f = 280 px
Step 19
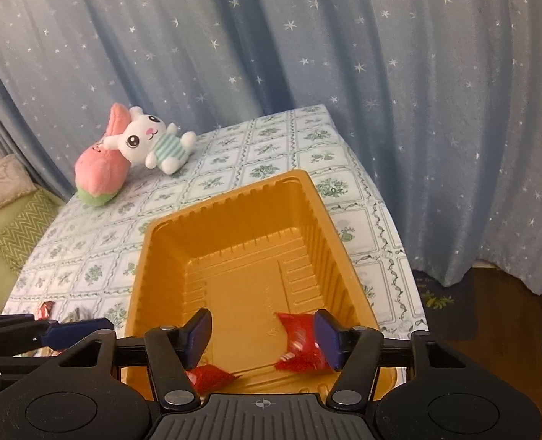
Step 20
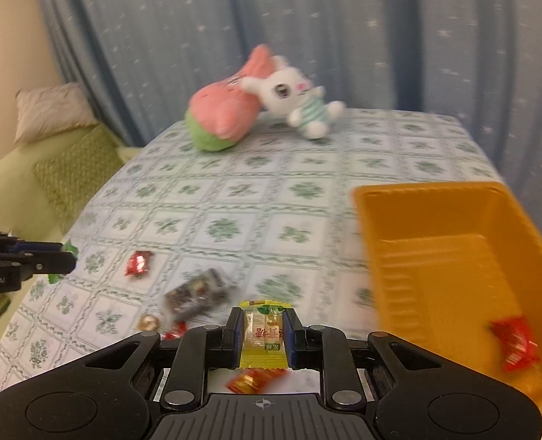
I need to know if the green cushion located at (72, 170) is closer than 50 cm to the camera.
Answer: no
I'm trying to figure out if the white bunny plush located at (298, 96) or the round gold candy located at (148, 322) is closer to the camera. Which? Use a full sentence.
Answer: Looking at the white bunny plush located at (298, 96) and the round gold candy located at (148, 322), the camera sits closer to the round gold candy.
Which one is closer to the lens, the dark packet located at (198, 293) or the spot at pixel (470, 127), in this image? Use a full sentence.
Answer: Comparing the dark packet located at (198, 293) with the spot at pixel (470, 127), the nearer to the camera is the dark packet located at (198, 293).
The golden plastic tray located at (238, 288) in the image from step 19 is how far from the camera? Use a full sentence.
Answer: Seen from the camera, the golden plastic tray located at (238, 288) in the image from step 19 lies at a depth of 31.6 cm.
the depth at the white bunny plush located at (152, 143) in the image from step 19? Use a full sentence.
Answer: Looking through the camera, the white bunny plush located at (152, 143) in the image from step 19 is about 55.9 cm away.
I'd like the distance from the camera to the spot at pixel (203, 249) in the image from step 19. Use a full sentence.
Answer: The camera is separated from the spot at pixel (203, 249) in the image from step 19 by 36.9 cm.
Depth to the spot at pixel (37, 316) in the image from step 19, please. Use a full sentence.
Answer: From where the picture was taken, the spot at pixel (37, 316) in the image from step 19 is about 38.7 cm away.
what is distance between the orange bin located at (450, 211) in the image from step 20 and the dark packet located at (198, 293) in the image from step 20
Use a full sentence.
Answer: Going straight from the orange bin located at (450, 211) in the image from step 20 to the dark packet located at (198, 293) in the image from step 20 covers 30.8 cm.
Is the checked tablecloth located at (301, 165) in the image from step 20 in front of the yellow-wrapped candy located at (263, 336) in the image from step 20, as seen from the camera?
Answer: no
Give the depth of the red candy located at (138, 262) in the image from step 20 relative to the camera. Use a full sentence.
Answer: The red candy located at (138, 262) in the image from step 20 sits 35.0 cm from the camera.
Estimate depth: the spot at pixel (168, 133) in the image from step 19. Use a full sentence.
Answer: The spot at pixel (168, 133) in the image from step 19 has a depth from the camera of 58.9 cm.
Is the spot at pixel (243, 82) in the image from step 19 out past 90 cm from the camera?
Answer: no
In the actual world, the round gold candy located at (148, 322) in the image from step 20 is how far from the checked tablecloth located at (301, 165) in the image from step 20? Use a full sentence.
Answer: From the round gold candy located at (148, 322) in the image from step 20 to the checked tablecloth located at (301, 165) in the image from step 20 it is 33.8 cm.
